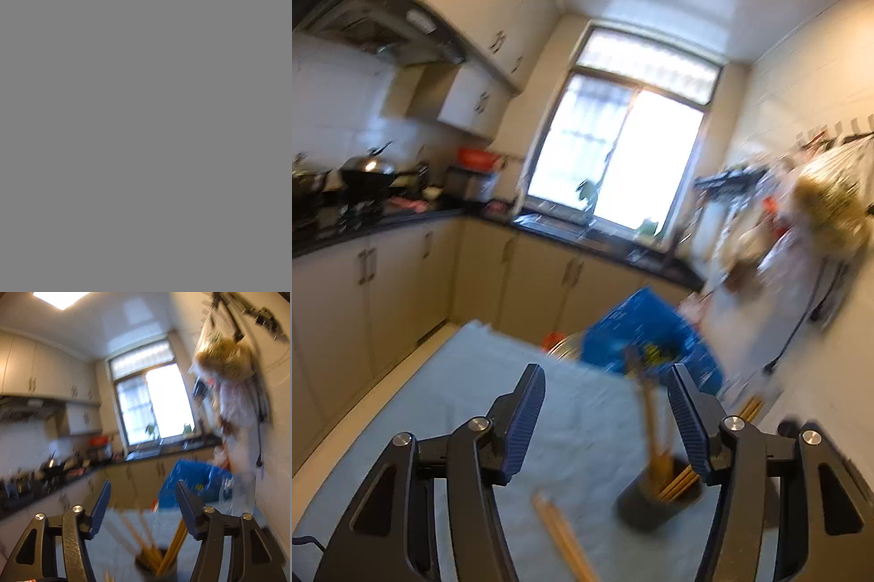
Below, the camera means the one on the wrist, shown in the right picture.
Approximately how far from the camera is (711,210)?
1.552 meters

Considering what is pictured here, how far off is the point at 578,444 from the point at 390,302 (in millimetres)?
1103

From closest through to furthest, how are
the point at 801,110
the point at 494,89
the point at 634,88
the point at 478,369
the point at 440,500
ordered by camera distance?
the point at 440,500, the point at 478,369, the point at 801,110, the point at 494,89, the point at 634,88

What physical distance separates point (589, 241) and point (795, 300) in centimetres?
117.0

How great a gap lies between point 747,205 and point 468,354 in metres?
1.186

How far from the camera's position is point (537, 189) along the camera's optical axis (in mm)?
2039

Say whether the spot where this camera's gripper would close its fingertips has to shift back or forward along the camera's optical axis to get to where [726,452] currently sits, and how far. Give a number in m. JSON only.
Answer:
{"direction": "back", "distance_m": 0.065}

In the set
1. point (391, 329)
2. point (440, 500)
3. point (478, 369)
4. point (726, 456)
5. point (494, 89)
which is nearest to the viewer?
point (726, 456)

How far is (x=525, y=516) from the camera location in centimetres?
24.2

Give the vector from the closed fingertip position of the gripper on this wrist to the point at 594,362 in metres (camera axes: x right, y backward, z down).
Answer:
(0.019, -0.626, 0.162)

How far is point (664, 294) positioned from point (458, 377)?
1.239 meters

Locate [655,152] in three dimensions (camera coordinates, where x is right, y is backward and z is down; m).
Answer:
(0.520, -1.824, -1.034)

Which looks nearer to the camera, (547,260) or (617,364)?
(617,364)

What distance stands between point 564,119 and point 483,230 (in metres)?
1.134

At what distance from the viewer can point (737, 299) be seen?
1.004 meters

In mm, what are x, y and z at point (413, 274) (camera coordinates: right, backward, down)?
(-831, -1162, -86)

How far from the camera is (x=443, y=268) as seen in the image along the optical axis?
1.438 m

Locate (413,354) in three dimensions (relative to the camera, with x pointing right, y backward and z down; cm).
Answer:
(-97.4, -132.2, 34.8)

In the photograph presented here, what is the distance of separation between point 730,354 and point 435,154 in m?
2.130

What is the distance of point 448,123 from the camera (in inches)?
48.90

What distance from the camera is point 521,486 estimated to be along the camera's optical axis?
28.3cm

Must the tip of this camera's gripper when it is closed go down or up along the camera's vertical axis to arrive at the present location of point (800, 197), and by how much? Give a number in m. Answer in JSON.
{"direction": "up", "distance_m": 0.258}

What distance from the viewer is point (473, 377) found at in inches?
17.36

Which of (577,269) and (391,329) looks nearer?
(391,329)

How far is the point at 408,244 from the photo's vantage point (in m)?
1.057

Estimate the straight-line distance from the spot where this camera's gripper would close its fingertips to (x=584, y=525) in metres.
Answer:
0.279
